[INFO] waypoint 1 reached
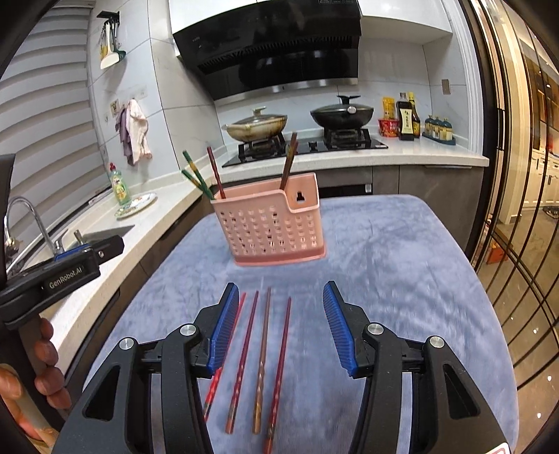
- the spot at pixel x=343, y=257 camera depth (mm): 385
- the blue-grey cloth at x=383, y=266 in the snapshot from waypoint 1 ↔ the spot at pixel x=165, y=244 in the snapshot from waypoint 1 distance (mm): 584
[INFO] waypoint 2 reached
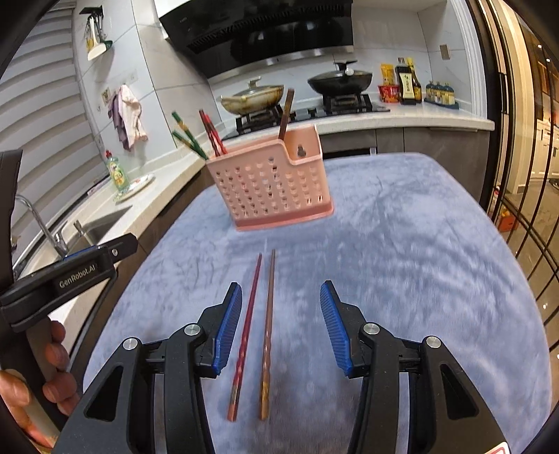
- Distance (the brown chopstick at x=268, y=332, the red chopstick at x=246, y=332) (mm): 26
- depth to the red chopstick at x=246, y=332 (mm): 229
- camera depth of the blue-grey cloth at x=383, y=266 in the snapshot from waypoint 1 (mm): 343
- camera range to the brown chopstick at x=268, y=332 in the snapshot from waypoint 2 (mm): 224
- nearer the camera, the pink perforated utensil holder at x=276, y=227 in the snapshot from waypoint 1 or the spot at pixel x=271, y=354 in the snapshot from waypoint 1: spot at pixel x=271, y=354 in the snapshot from waypoint 1
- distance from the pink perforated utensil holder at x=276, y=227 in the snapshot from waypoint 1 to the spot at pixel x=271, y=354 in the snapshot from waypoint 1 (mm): 207
